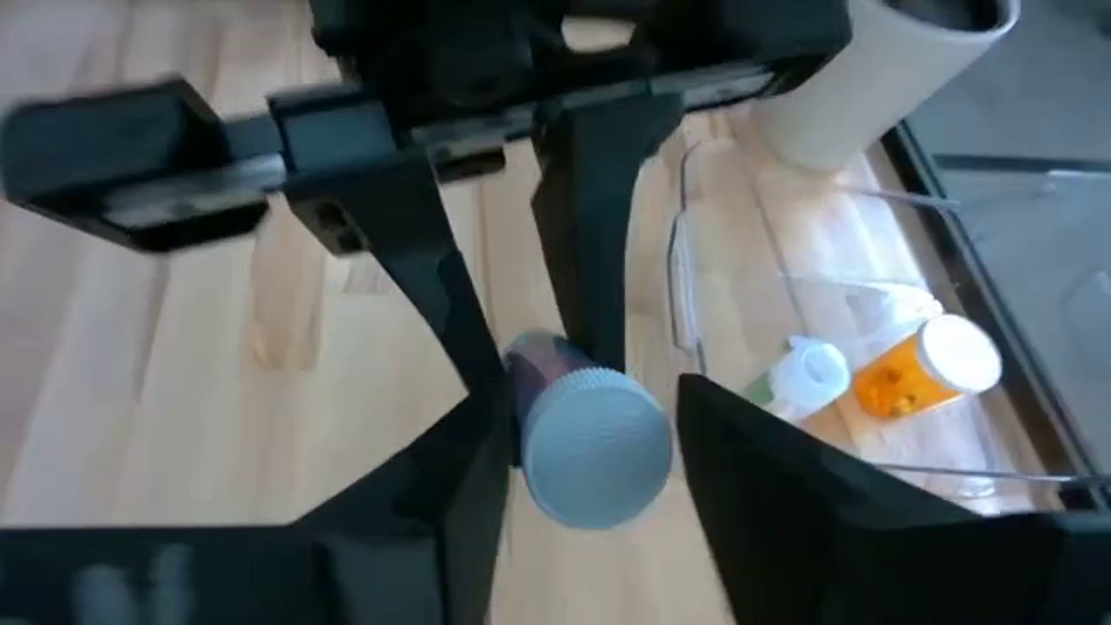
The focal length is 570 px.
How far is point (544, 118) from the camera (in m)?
0.140
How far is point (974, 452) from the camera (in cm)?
35.7
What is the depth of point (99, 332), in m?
0.307
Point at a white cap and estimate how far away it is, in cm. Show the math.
Pixel: (596, 427)
Opposite edges: (597, 368), (597, 528)
Size in pixels = 528 - 368 = 160 px
Actual size ~ 2.8 cm
Distance = focal length * actual size / size in pixels = 570 * 2.8 / 160 = 10.0 cm
